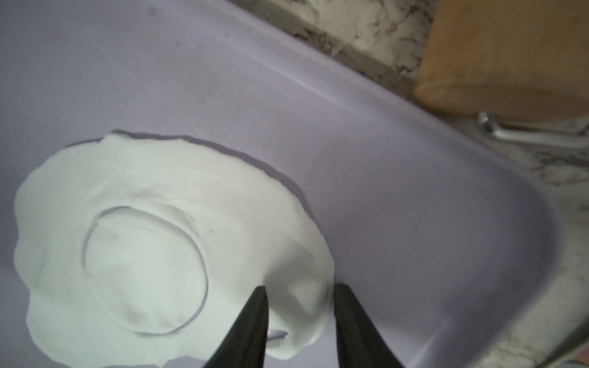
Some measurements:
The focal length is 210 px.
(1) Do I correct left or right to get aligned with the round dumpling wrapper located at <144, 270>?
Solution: left
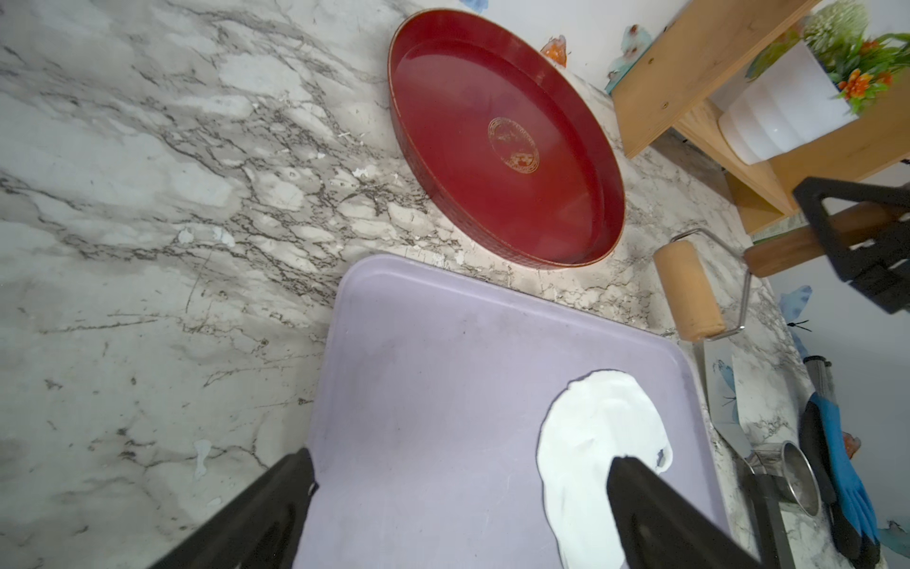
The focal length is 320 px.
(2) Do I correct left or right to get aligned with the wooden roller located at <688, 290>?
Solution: right
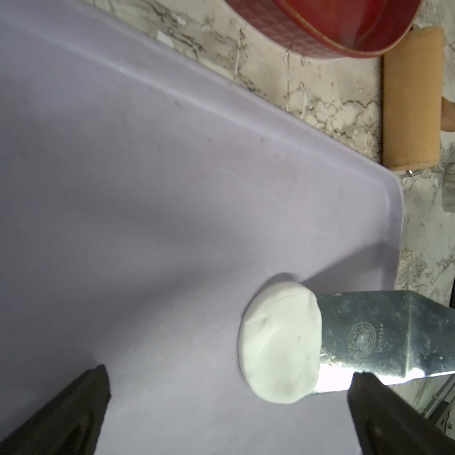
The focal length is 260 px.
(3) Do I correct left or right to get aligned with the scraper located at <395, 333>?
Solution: right
